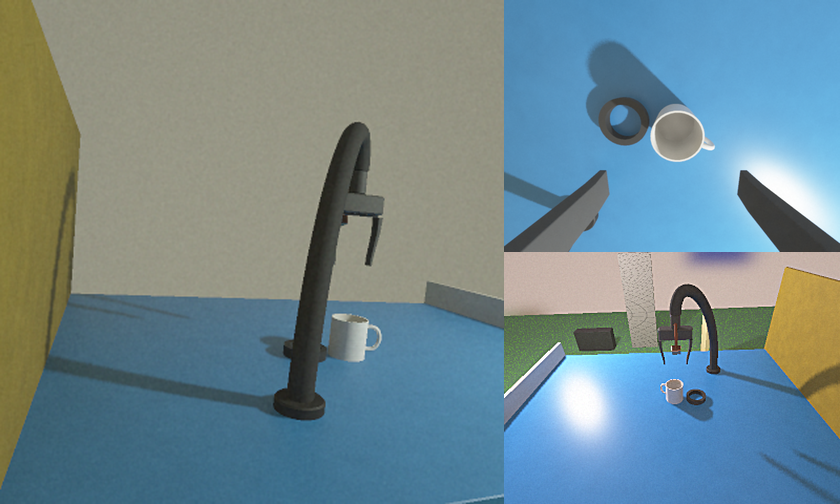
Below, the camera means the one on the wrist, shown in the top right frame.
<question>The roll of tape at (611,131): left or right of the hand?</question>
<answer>left</answer>
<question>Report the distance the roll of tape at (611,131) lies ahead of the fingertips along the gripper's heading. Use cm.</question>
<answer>21.0 cm</answer>
